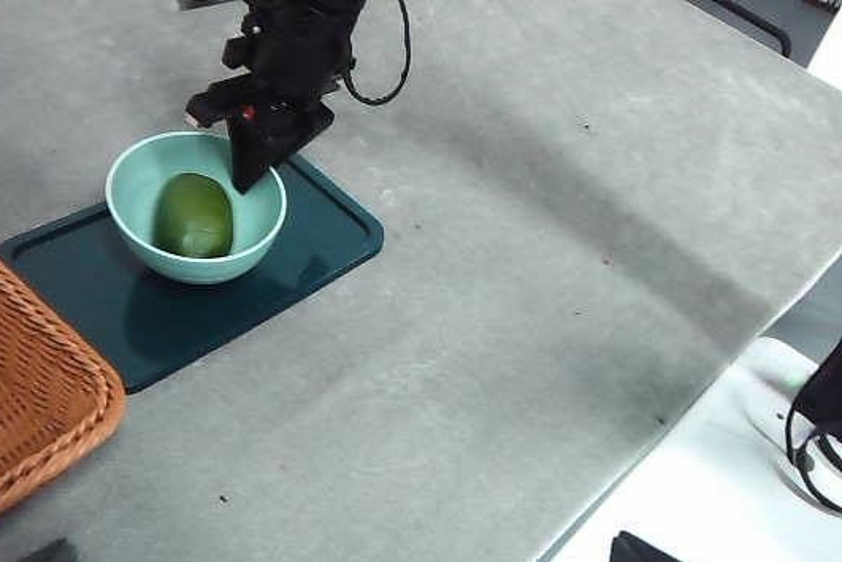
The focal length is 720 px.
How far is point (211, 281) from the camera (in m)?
0.517
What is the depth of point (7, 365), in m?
0.451
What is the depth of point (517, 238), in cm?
62.4
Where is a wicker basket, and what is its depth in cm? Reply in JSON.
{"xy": [8, 397], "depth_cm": 44.8}
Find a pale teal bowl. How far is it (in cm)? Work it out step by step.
Location: (135, 181)
Endpoints: (118, 158), (265, 253)
Span in pixels = sqrt((265 - 118)**2 + (253 - 158)**2) = 175 px
True span ~ 12.3 cm
Depth = focal length * true span / span in pixels = 720 * 12.3 / 175 = 50.6 cm
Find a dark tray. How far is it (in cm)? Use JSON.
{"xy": [149, 324], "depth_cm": 50.7}
